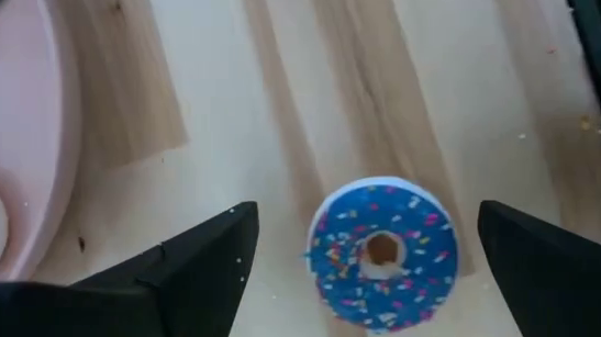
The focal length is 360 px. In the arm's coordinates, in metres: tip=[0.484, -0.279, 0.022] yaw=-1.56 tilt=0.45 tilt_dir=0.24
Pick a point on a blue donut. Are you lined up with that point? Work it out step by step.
Blue donut: at (381, 204)
Spot straight below the gripper: (371, 219)
Offset right in the image ≈ 0.003 m
Offset up in the image ≈ 0.004 m
Image right, in the arm's axes = (cos(yaw), sin(yaw)) = (cos(-1.56), sin(-1.56)) = (0.011, -1.000)
Image up, in the arm's axes = (-sin(yaw), cos(yaw)) = (1.000, 0.011)
Move = offset right * image right + offset up * image up = 0.003 * (0.011, -1.000) + 0.004 * (1.000, 0.011) = (0.004, -0.003) m
Target = tip + move = (0.484, -0.279) + (0.004, -0.003) = (0.488, -0.282) m
Distance to move = sqrt(0.004^2 + (-0.003)^2) = 0.005 m
Lined up (within 0.02 m)? 0.005 < 0.02, so yes
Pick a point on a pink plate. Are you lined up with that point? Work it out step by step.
Pink plate: at (32, 99)
Spot straight below the gripper: (371, 219)
Offset right in the image ≈ -0.124 m
Offset up in the image ≈ 0.042 m
Image right, in the arm's axes = (cos(yaw), sin(yaw)) = (cos(-1.56), sin(-1.56)) = (0.011, -1.000)
Image up, in the arm's axes = (-sin(yaw), cos(yaw)) = (1.000, 0.011)
Move = offset right * image right + offset up * image up = -0.124 * (0.011, -1.000) + 0.042 * (1.000, 0.011) = (0.041, 0.124) m
Target = tip + move = (0.484, -0.279) + (0.041, 0.124) = (0.525, -0.155) m
Distance to move = sqrt(0.041^2 + 0.124^2) = 0.131 m
Lined up (within 0.02 m)? 0.131 >= 0.02, so no
